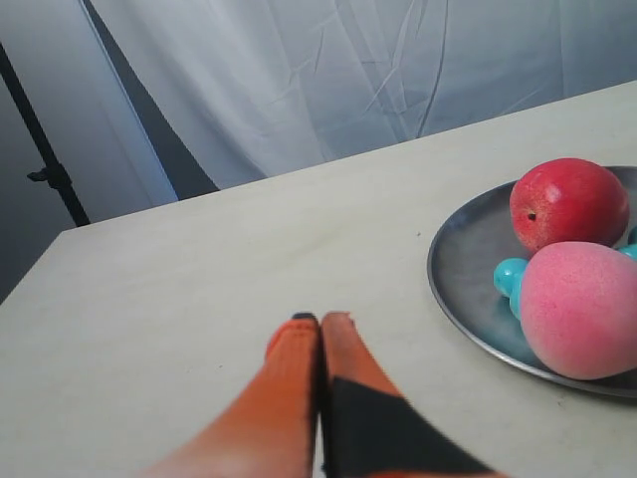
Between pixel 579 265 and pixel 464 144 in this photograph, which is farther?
pixel 464 144

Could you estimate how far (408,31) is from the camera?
0.760m

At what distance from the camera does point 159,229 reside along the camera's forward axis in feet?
2.173

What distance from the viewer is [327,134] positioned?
2.759 ft

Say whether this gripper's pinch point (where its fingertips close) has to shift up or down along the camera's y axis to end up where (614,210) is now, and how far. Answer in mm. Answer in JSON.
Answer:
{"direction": "up", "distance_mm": 36}

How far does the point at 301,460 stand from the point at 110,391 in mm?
403

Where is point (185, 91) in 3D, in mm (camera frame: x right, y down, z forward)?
(-220, -210, 823)

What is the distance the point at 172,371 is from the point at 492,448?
0.834 ft

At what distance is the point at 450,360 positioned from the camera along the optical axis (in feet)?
1.124

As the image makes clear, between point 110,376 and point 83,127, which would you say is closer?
point 110,376

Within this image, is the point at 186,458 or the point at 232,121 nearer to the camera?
the point at 186,458

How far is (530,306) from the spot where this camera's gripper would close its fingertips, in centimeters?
22.1

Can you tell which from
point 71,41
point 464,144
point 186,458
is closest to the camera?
point 186,458

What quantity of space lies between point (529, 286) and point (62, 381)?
394 millimetres

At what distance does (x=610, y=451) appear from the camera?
0.263 meters

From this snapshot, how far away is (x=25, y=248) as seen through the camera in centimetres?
101.1

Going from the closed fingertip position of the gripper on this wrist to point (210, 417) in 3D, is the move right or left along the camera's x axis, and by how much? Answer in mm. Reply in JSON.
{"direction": "left", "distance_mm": 79}

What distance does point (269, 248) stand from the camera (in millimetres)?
543

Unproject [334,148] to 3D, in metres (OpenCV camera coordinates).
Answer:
(0.031, -0.118, 0.853)

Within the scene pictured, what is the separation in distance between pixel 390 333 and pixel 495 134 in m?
0.369

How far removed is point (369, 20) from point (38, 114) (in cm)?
58.5

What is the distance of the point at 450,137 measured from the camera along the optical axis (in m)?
0.672

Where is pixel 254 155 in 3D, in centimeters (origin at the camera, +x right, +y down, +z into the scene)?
(-11.1, -10.8, 86.7)

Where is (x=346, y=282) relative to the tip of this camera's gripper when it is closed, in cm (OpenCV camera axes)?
(2.6, 2.9, 33.2)

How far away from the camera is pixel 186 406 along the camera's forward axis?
372 millimetres

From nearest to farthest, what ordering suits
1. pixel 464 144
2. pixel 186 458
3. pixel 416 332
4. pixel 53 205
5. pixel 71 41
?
pixel 186 458 < pixel 416 332 < pixel 464 144 < pixel 71 41 < pixel 53 205

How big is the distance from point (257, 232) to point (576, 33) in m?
0.588
